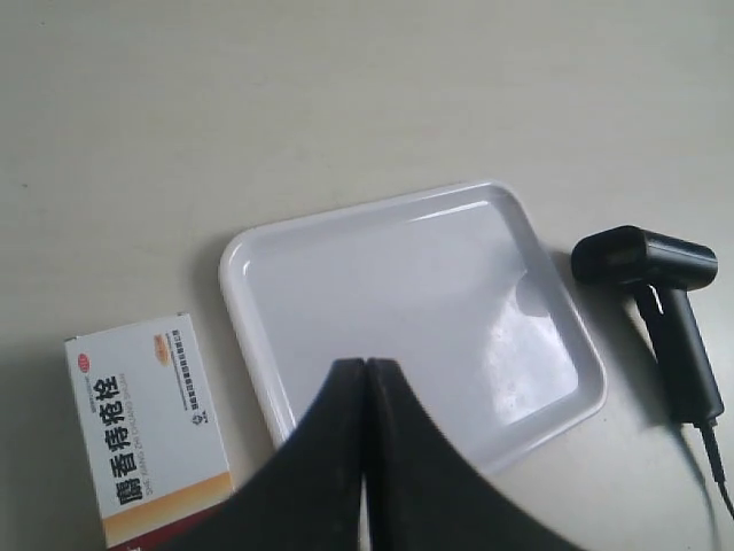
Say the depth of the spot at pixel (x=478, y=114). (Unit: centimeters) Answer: ~50.1 centimeters
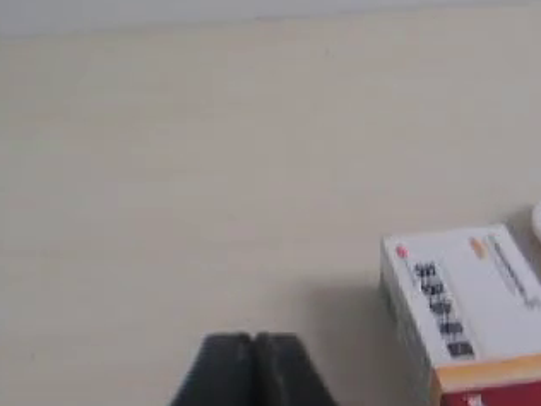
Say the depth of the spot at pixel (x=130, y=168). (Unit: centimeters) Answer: ~51.0 centimeters
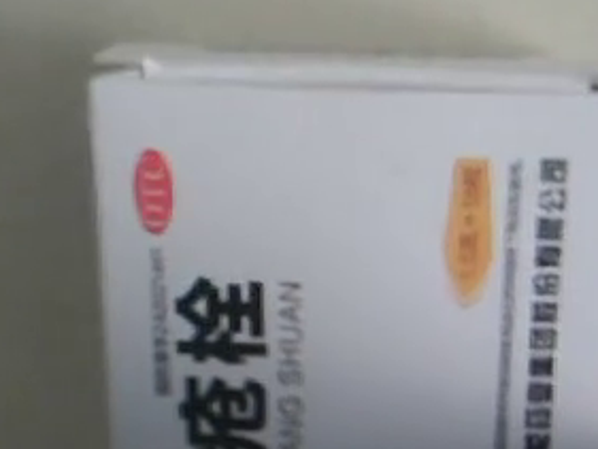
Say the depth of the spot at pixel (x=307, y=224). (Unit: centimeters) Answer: ~11.4 centimeters
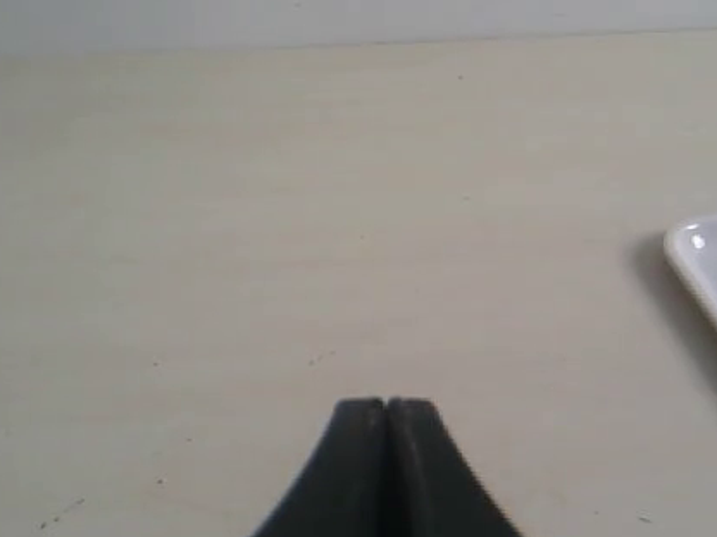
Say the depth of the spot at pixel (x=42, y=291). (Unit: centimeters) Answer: ~43.3 centimeters
